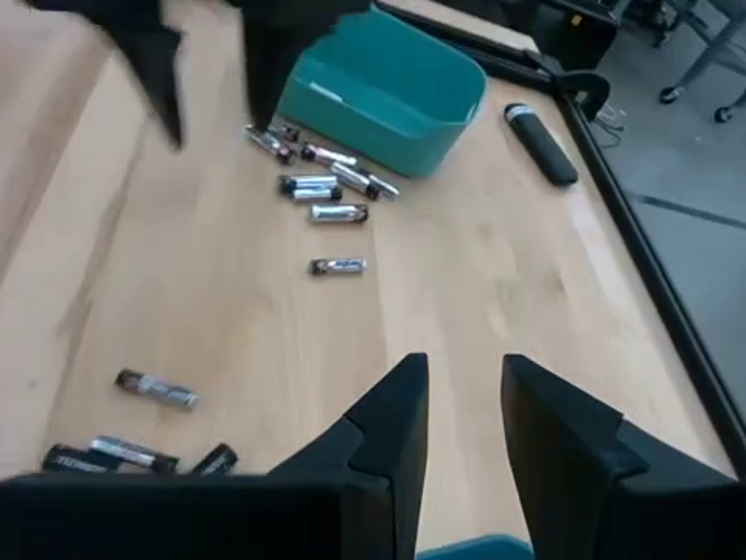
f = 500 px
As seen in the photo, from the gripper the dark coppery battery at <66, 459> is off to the left.
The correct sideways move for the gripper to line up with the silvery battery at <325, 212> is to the left.
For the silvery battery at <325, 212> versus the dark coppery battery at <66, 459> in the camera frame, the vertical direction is up.
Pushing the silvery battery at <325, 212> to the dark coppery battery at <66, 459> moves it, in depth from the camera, closer
